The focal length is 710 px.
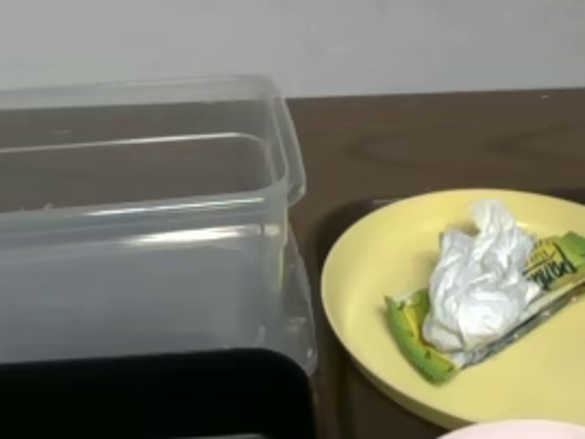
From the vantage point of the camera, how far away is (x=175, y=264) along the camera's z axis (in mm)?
298

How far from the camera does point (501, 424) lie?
0.23 metres

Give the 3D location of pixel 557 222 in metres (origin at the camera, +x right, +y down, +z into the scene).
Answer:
(0.151, 0.002, 0.405)

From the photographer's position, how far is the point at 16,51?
58.1 cm

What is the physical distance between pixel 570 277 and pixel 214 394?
0.19 m

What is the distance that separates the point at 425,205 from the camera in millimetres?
419

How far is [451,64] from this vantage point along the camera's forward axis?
0.60 meters

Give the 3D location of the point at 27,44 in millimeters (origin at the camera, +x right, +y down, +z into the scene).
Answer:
(-220, -146, 578)

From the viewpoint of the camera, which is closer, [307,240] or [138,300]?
[138,300]

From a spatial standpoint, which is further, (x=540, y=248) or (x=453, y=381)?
(x=540, y=248)

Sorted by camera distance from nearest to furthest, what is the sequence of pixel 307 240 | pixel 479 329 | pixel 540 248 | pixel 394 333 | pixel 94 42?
pixel 479 329 < pixel 394 333 < pixel 540 248 < pixel 307 240 < pixel 94 42

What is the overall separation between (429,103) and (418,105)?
11 millimetres

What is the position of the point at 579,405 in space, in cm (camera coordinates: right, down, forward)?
(12.3, 8.0, 30.7)

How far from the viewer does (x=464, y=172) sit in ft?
1.62

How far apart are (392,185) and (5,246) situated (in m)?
0.27

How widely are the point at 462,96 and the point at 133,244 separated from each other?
15.65 inches

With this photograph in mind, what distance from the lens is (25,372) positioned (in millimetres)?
285

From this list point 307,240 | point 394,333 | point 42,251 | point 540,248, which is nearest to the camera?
point 42,251

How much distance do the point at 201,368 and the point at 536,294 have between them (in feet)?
0.55

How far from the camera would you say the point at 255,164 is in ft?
1.29

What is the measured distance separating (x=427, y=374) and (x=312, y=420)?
0.263ft

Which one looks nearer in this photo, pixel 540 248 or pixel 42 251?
pixel 42 251

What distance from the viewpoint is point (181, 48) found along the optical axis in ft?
1.92
